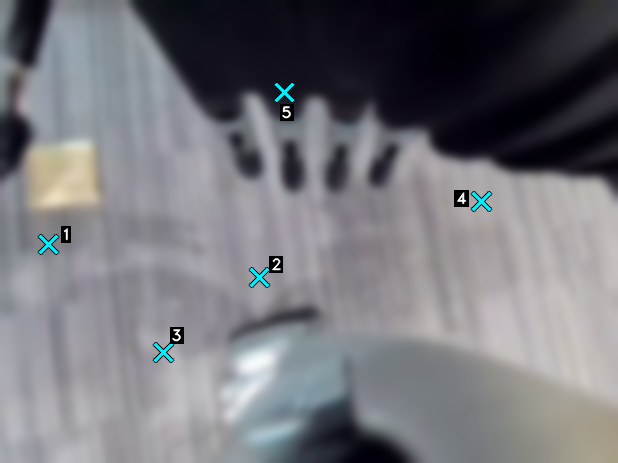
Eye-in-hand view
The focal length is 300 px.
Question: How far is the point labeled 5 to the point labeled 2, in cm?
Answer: Somewhere around 52.1 cm.

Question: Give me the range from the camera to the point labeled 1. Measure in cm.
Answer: About 52.2 cm from the camera.

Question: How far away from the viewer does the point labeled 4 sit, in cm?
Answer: About 65.8 cm.

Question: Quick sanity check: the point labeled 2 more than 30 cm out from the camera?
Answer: yes

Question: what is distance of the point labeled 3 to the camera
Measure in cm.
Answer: 53.2 cm.

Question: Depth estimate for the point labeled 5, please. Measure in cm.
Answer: It's roughly 7.6 cm from the lens.

